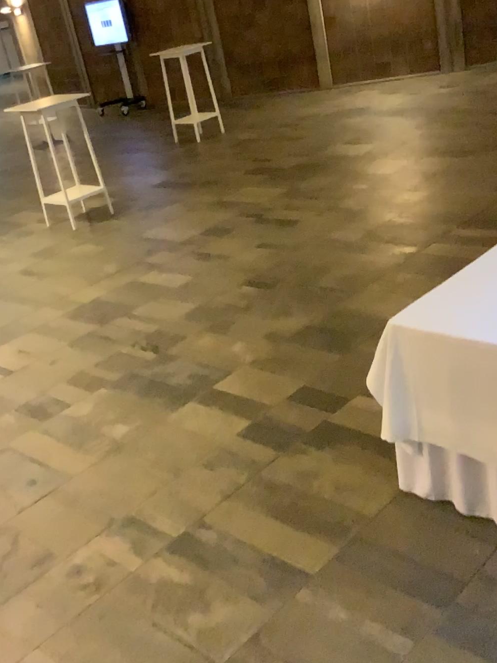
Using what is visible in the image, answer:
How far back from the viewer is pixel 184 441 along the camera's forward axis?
12.5 feet

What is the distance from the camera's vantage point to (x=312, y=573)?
2.82 m

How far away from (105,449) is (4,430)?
0.71 metres

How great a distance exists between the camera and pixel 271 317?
4.87 meters

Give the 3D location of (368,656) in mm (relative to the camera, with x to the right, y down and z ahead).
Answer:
(363, 979, 2449)

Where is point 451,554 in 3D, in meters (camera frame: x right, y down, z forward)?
(0.70, 0.76, 2.77)

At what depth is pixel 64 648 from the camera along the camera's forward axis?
2.72 m

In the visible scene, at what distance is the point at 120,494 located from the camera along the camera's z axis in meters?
3.50

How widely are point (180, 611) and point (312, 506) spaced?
26.8 inches

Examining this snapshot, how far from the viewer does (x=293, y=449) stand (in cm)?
358

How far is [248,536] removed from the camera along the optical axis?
308cm

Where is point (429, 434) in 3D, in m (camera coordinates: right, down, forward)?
(0.65, 0.37, 2.89)

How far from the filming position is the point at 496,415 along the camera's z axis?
265cm

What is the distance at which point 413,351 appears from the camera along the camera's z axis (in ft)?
9.05
